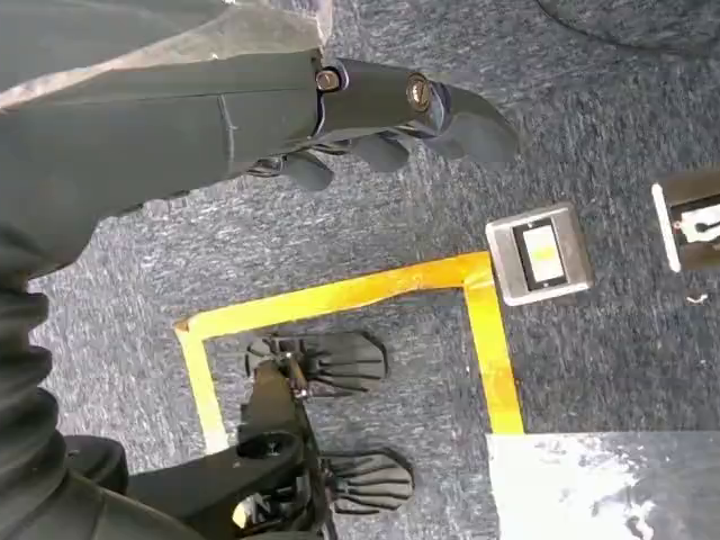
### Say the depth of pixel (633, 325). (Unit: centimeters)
62.1 centimeters.

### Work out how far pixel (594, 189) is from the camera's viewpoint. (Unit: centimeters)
61.9 centimeters.

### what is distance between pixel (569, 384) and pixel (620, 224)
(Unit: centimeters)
22.2 centimeters.

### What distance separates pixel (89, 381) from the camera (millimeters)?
939 millimeters.

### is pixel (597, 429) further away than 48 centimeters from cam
Yes.

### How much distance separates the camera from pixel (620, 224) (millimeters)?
614 millimeters.

